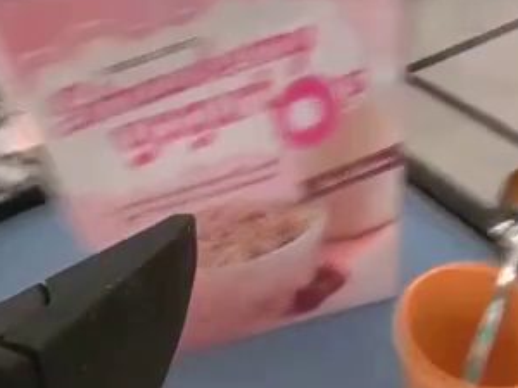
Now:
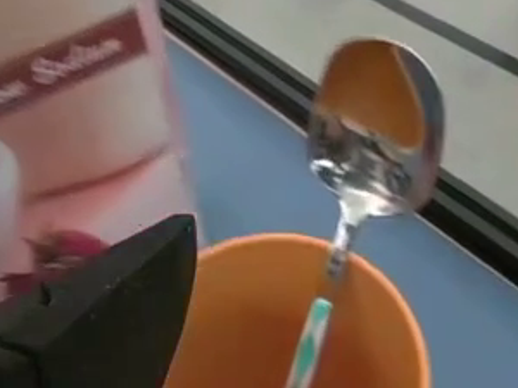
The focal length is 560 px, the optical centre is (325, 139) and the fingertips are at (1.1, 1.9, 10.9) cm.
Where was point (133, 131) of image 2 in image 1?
[380, 208]
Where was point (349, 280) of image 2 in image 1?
[511, 293]
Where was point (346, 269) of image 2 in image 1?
[510, 287]
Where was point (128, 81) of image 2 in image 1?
[385, 180]
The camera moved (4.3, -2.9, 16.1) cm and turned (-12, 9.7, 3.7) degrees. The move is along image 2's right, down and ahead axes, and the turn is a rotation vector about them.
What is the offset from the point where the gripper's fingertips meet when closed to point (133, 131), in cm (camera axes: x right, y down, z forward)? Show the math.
Same point in image 1: (380, 208)
Lens distortion: small
With the camera's turn undone = (380, 208) rotated by (12, -9.7, -3.7) degrees = (285, 89)
Shift in x = 285 − 133 = 152 px
Pixels from centre = 285 − 325 = -40 px
Depth = (focal length × move right − pixels from centre × move ahead) ÷ shift = (560 × 4.3 − (-40) × 16.1) ÷ 152 = (2408 − (-644)) ÷ 152 = 3052 ÷ 152 = 20.1 cm
Right of the camera = (x − centre x) × depth ÷ focal length = (133 − 325) × 20.1 ÷ 560 = -6.9 cm
Down from the camera = (y − centre y) × depth ÷ focal length = (131 − 139) × 20.1 ÷ 560 = -0.3 cm
From the fingertips = (right, down, depth) − fingertips = (-6.9, -0.3, 20.1) − (1.1, 1.9, 10.9) = (-8.0, -2.2, 9.2) cm
Between the fingers? no
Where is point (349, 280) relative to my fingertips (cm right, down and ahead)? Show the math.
Same point in image 1: (511, 293)
Lens distortion: small
With the camera's turn undone = (511, 293) rotated by (12, -9.7, -3.7) degrees = (411, 160)
Shift in y = 160 − 280 = -120 px
Pixels from centre = 160 − 139 = 21 px
Depth = (focal length × move down − pixels from centre × move ahead) ÷ shift = (560 × (-2.9) − 21 × 16.1) ÷ (-120) = (-1624 − 338.1) ÷ (-120) = -1962.1 ÷ (-120) = 16.4 cm
Right of the camera = (x − centre x) × depth ÷ focal length = (349 − 325) × 16.4 ÷ 560 = 0.7 cm
Down from the camera = (y − centre y) × depth ÷ focal length = (280 − 139) × 16.4 ÷ 560 = 4.1 cm
From the fingertips = (right, down, depth) − fingertips = (0.7, 4.1, 16.4) − (1.1, 1.9, 10.9) = (-0.4, 2.2, 5.5) cm
Between the fingers? no
